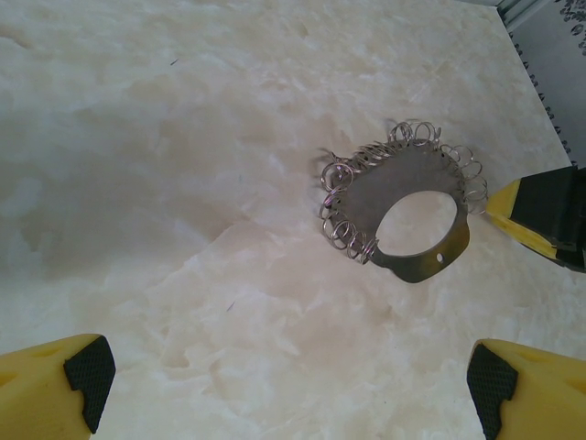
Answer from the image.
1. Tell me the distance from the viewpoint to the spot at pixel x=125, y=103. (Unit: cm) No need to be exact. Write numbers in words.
twenty-three centimetres
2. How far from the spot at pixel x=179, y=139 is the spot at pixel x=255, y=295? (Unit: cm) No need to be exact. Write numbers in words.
twelve centimetres
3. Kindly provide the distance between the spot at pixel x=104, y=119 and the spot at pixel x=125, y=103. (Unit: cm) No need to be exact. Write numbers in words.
two centimetres
